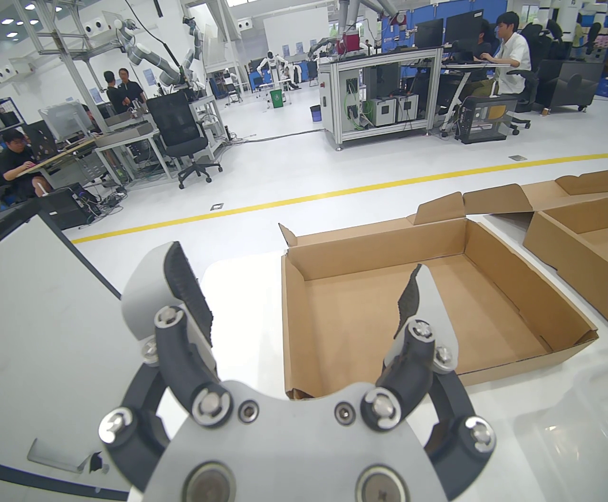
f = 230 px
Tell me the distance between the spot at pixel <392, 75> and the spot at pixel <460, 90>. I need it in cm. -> Roughly 89 centimetres.
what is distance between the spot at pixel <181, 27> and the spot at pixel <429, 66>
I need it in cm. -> Roughly 432 centimetres.
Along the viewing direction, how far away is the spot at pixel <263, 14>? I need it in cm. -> Roughly 491 centimetres.
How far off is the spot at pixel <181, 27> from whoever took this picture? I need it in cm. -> Roughly 381 centimetres.
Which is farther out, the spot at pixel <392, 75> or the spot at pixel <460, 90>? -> The spot at pixel <392, 75>.
